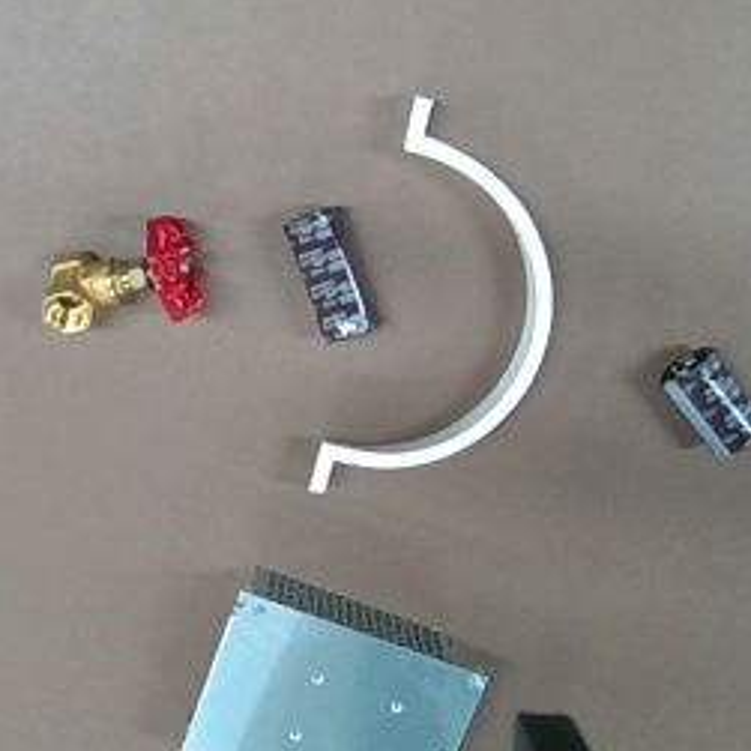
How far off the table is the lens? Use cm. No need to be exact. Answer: about 58 cm
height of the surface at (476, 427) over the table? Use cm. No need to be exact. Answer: about 2 cm
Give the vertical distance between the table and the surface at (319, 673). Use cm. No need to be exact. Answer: about 4 cm
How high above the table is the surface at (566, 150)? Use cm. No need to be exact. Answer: about 0 cm
